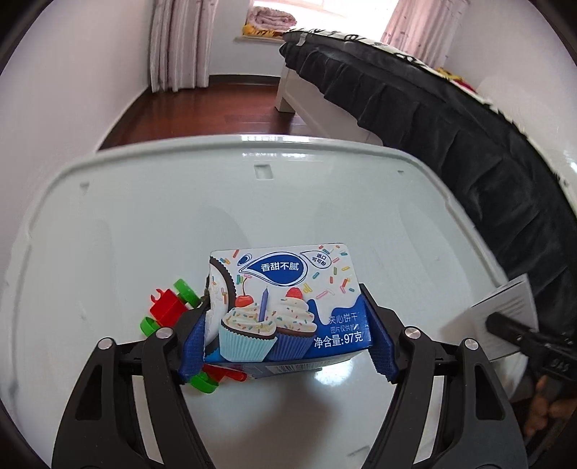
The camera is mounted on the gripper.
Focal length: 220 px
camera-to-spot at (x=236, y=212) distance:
20.0 centimeters
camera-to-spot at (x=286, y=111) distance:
126.2 centimeters
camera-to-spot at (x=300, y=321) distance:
8.5 centimeters
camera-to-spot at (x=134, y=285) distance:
13.5 centimeters
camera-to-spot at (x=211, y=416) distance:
9.6 centimeters
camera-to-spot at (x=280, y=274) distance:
9.8 centimeters
